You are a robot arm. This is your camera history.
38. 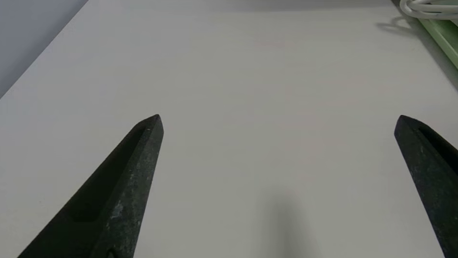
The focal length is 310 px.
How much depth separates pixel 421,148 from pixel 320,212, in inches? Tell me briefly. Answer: My estimate is 3.8 inches.
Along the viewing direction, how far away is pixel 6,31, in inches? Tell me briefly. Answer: Approximately 13.2 inches.
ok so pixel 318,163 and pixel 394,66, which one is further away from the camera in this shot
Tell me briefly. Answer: Pixel 394,66 is further.
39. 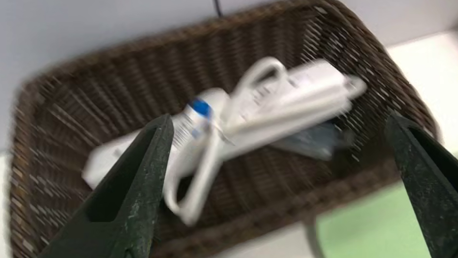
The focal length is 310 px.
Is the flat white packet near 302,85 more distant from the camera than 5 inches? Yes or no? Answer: Yes
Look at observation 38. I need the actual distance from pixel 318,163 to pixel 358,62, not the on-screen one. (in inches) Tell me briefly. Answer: Roughly 5.4 inches.
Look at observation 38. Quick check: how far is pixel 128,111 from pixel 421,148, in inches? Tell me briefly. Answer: Somewhere around 9.4 inches.
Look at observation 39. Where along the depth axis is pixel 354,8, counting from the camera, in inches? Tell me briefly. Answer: I'd say 12.8 inches.
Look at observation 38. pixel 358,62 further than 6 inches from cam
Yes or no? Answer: Yes
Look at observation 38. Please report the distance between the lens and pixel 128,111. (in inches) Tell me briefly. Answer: Its depth is about 11.0 inches.
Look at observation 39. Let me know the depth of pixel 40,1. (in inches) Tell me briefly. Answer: The depth is 9.7 inches.
